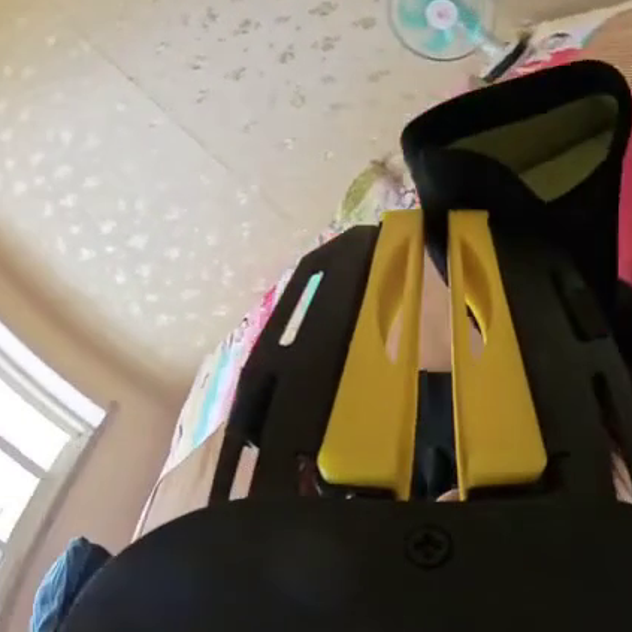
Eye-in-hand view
What's the difference between how far pixel (130, 183) is and how far pixel (378, 14) is from the camera? Tell me briefly. 56 cm more distance.
How much farther from the camera is pixel (79, 109) than pixel (505, 253)? Tell me briefly. Around 175 cm deeper.
Tell me the distance between the camera and pixel (425, 45). Tell me briefly. Approximately 128 cm.
How far does pixel (79, 109) sit from pixel (505, 253)? Tell me briefly. Best guess: 239 cm.
Guess how far pixel (469, 2) is from the lens. Tell me briefly. 109 cm or so.
How far into the scene is pixel (118, 212), counting from the camera? Tell me briefly. Its depth is about 210 cm.
